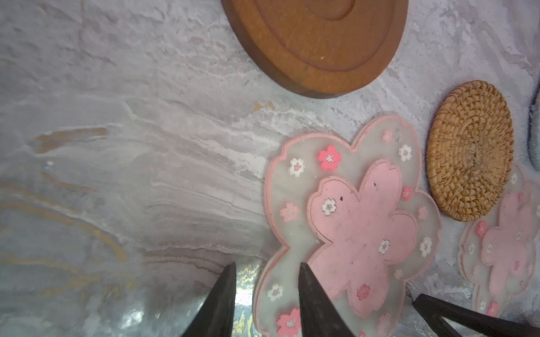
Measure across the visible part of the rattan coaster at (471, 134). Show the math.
Physical size: about 10.6 cm
Edge pixels: (466, 220), (473, 81)
Size in the image = sqrt((473 - 466)^2 + (220 - 81)^2) = 139 px
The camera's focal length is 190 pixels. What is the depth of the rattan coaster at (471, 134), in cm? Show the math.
Depth = focal length * physical size / size in the image = 190 * 10.6 / 139 = 14.5 cm
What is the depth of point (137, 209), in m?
0.081
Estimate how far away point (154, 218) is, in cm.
8.3
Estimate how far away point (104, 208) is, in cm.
7.7
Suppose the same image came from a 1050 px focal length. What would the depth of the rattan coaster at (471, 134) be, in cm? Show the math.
Depth = focal length * physical size / size in the image = 1050 * 10.6 / 139 = 80.1 cm
